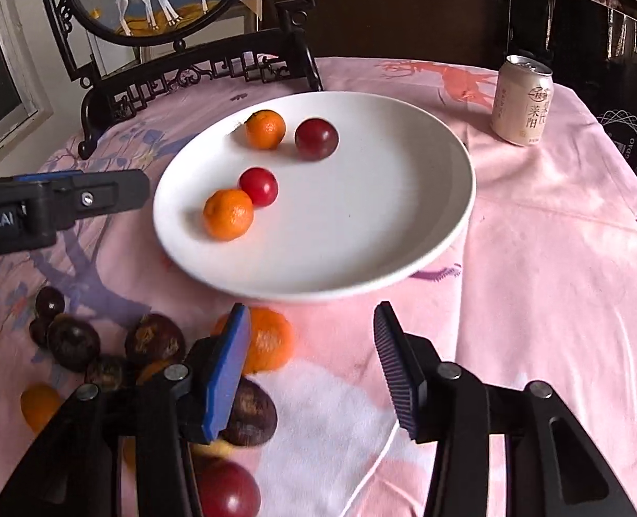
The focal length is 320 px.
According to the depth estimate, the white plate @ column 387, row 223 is 227 mm from the camera.
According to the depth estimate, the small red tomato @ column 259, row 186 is 230 mm from the camera.
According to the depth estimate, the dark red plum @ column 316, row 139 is 257 mm from the camera.
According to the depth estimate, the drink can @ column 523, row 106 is 247 mm from the camera.
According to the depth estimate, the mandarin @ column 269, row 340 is 151 mm from the camera.
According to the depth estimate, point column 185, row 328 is 195 mm from the camera.
